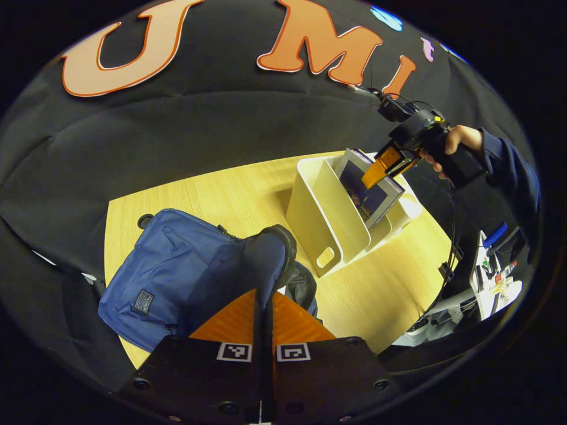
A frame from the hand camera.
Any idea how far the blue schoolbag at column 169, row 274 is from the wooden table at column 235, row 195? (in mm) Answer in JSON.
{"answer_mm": 337}
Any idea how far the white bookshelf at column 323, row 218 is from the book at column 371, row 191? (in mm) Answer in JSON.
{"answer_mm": 137}
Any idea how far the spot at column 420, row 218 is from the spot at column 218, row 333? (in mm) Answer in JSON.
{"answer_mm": 879}
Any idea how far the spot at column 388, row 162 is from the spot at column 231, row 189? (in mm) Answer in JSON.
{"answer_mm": 444}
